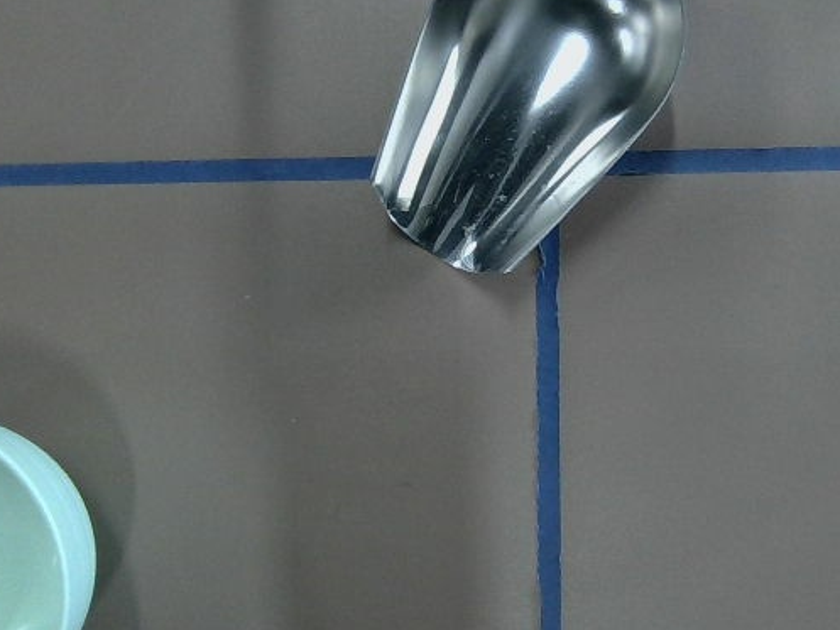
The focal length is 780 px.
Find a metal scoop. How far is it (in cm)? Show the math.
Location: (533, 80)
Edge pixels: (427, 18), (659, 109)
Span in pixels = √((659 - 427)² + (109 - 18)²) = 249 px
True span ≈ 9.6 cm
Depth = focal length × true span / span in pixels = 780 × 9.6 / 249 = 30.1 cm
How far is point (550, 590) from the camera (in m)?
0.335
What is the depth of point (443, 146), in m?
0.317
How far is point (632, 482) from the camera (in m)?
0.331
